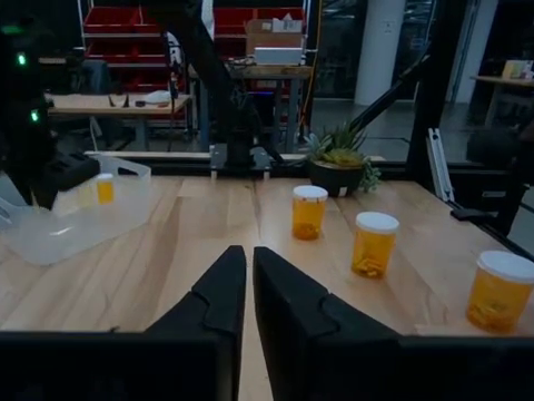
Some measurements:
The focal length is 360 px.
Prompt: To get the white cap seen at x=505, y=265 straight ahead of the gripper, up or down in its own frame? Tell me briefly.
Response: Move the gripper down.

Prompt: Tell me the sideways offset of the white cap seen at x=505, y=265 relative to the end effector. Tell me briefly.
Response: From here, 250 millimetres to the right.

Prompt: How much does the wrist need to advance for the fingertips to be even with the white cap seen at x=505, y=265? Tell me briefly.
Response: Estimated 192 millimetres.

